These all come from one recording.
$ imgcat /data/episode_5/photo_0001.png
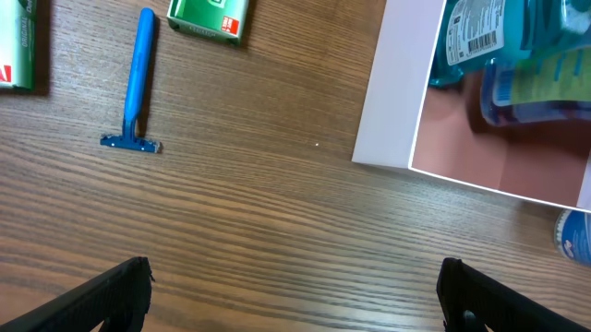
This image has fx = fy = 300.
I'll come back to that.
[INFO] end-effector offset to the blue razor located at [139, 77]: Left 0.123m, up 0.032m, forward 0.171m
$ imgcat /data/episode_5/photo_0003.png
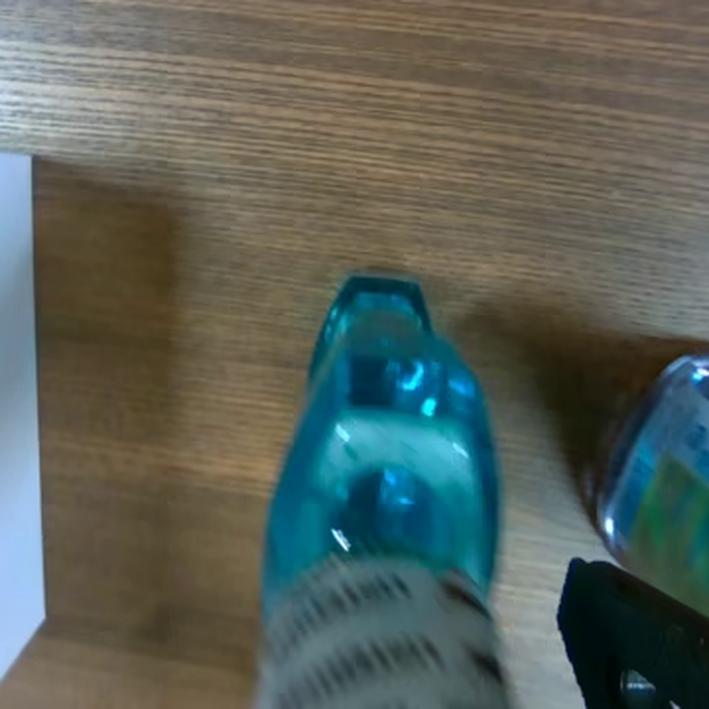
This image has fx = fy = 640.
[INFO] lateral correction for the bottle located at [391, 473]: Right 0.015m
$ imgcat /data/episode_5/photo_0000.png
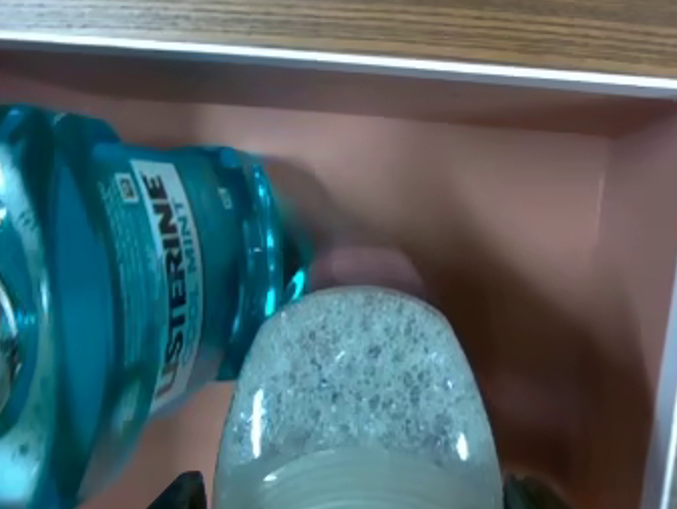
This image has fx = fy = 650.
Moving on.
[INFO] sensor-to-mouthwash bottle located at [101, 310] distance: 0.112m
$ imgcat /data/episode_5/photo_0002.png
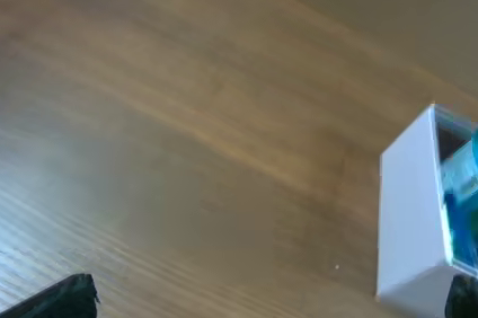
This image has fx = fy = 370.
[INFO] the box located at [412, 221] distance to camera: 0.332m
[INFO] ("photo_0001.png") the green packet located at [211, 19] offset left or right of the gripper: Left 0.066m
